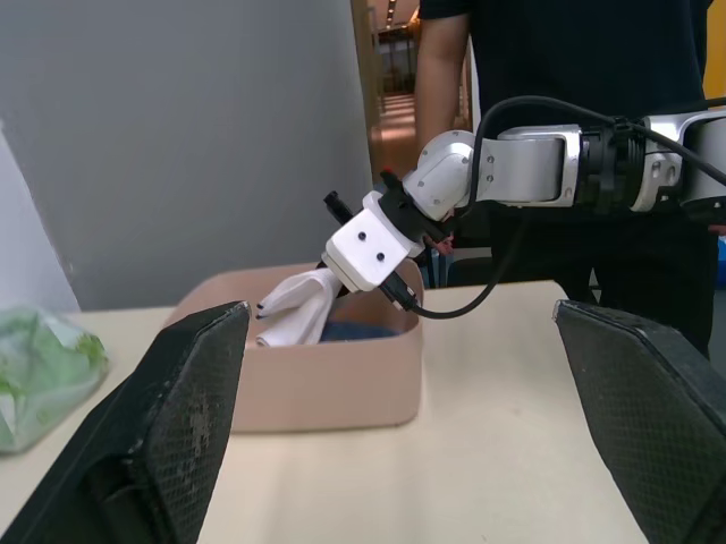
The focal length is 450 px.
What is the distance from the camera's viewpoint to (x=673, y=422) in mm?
64

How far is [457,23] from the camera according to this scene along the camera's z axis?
0.704m

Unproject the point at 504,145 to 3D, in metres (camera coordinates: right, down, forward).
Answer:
(0.100, -0.085, 0.313)

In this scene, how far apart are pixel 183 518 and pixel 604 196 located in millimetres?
321

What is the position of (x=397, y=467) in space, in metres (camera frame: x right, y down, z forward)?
(0.028, 0.157, 0.352)

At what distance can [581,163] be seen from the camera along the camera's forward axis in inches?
12.04

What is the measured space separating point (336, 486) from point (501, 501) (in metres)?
0.122

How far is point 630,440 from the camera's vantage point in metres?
0.075

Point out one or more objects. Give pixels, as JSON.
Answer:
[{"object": "person", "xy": [545, 58]}, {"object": "basin", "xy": [329, 388]}]

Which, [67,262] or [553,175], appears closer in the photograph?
[553,175]

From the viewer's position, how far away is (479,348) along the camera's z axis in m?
0.472

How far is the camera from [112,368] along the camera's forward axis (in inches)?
21.97

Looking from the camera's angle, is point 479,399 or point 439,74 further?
point 439,74

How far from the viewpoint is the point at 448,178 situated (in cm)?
33.1

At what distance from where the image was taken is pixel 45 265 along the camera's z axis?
78.7 cm

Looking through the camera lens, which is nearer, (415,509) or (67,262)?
(415,509)

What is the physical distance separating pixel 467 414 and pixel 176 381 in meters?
0.366

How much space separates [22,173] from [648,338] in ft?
3.066
